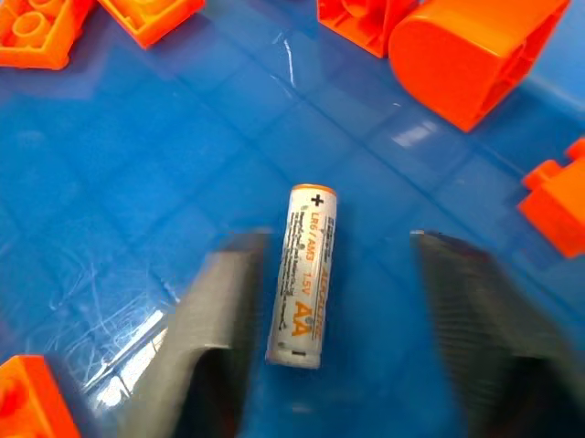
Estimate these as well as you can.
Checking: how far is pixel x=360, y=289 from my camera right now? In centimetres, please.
11.2 cm from the camera.
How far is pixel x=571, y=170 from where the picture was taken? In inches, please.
It's about 3.9 in away.
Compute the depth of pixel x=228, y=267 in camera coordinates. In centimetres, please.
7.8 cm or so.
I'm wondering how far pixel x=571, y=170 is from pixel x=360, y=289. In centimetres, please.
Approximately 6.8 cm.
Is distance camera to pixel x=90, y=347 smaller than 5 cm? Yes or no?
No.
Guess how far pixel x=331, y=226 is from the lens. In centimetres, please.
I'd say 10.9 cm.
